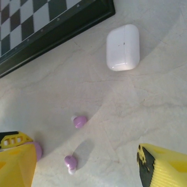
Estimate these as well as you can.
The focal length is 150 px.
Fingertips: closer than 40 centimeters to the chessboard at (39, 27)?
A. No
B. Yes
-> B
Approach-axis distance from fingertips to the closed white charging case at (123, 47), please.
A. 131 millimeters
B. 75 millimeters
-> A
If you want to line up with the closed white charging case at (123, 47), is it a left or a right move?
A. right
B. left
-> A
